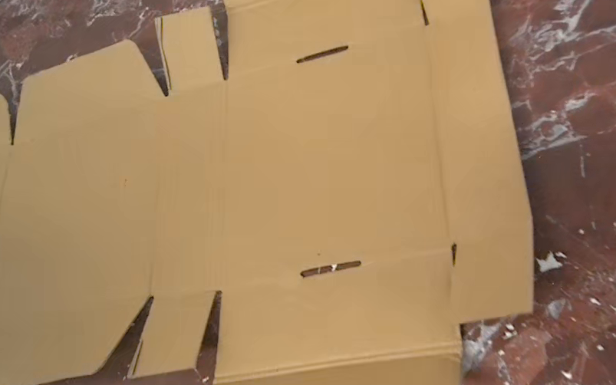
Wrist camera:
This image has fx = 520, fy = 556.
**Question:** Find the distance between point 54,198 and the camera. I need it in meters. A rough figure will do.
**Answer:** ~0.44 meters

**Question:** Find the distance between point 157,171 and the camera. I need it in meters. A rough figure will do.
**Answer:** ~0.41 meters

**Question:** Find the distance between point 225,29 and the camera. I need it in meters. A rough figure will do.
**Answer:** ~0.43 meters

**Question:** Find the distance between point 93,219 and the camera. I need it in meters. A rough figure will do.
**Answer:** ~0.42 meters

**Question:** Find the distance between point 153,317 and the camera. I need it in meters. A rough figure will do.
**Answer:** ~0.36 meters

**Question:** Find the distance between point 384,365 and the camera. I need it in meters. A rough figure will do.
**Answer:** ~0.28 meters

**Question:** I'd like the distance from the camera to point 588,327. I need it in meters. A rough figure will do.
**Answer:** ~0.24 meters

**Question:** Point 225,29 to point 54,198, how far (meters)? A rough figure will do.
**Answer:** ~0.18 meters

